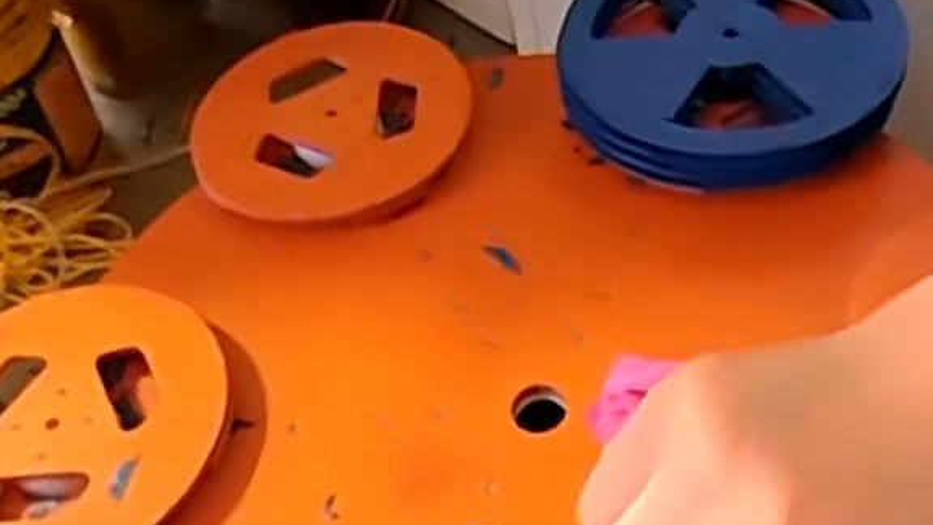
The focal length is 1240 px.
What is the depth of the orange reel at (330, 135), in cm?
124.4
